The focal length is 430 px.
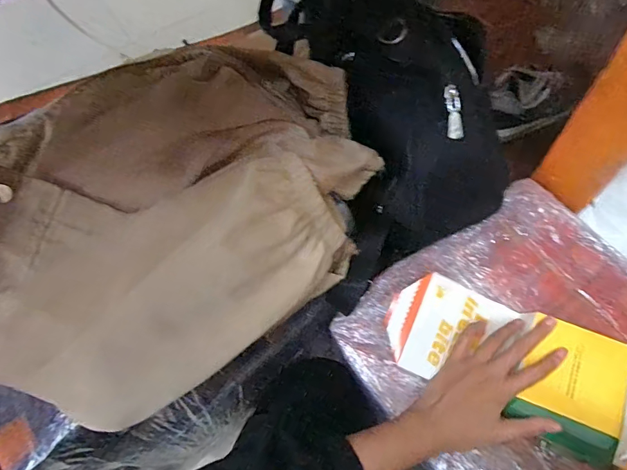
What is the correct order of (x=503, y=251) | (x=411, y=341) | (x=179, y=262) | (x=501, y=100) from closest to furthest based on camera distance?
(x=179, y=262) < (x=411, y=341) < (x=503, y=251) < (x=501, y=100)

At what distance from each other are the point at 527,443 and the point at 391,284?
21.0 cm

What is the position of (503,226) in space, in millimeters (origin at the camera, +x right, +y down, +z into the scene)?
(233, -10, 513)

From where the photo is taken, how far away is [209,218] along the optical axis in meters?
0.320

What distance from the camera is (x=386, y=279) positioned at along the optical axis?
50.5 cm

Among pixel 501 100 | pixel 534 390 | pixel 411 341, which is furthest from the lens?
pixel 501 100

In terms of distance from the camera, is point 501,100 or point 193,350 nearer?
point 193,350

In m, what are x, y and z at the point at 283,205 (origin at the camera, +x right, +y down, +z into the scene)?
(-0.022, -0.022, 0.329)

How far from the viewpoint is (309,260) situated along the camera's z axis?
0.355m

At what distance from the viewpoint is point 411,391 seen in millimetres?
455

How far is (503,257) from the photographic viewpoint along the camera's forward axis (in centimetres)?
49.8

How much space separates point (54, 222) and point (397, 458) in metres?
0.350

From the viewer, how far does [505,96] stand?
0.792 meters

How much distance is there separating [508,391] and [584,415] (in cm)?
6.6

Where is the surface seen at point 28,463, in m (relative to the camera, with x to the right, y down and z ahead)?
(-0.209, 0.169, 0.337)

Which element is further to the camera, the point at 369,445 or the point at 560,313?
the point at 560,313

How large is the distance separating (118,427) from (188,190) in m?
0.195

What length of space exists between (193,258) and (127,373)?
0.111 metres

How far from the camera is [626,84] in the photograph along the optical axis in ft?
1.310

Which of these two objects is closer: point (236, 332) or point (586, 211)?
point (236, 332)

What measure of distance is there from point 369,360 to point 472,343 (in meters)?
0.112

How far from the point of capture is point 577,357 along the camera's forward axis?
1.293ft

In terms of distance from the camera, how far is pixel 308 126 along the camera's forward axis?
1.462 ft
